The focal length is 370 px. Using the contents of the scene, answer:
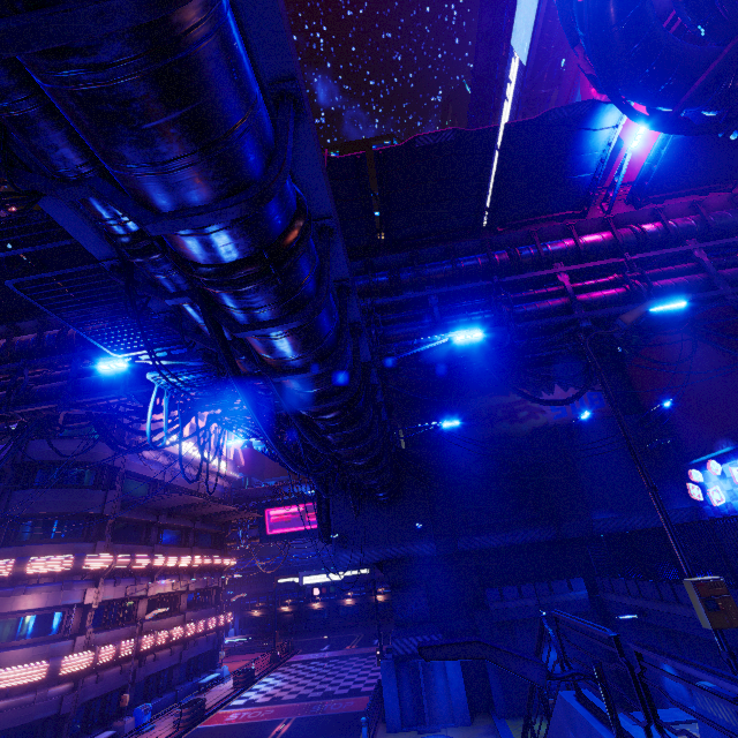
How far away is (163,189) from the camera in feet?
11.5

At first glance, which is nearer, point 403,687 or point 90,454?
point 403,687

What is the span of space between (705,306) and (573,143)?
7.52 m

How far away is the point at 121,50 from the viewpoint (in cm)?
260

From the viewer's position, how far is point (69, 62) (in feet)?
8.60

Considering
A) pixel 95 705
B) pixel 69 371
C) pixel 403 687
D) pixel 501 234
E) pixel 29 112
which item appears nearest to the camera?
pixel 29 112

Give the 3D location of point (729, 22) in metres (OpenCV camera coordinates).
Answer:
(8.15, -7.84, 8.34)

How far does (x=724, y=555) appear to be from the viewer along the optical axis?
10766 mm

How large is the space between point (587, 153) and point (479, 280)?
18.4ft

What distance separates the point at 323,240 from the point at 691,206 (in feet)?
56.4

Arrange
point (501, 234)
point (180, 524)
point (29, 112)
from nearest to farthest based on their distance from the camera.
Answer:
point (29, 112) → point (501, 234) → point (180, 524)

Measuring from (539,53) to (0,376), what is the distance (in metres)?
40.7

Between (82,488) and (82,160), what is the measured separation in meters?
25.7

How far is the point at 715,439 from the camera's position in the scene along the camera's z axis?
61.8ft

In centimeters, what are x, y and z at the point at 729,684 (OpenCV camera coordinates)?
(278, 244, 285)

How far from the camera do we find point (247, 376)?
8578 mm

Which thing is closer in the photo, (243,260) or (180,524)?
(243,260)

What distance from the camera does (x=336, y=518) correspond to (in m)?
22.0

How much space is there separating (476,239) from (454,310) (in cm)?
315

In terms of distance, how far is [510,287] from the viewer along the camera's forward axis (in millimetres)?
15641

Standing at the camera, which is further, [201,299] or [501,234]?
[501,234]

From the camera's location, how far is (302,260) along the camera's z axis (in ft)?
16.5

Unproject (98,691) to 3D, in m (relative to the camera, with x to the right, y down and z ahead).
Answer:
(-15.23, 18.15, 20.78)
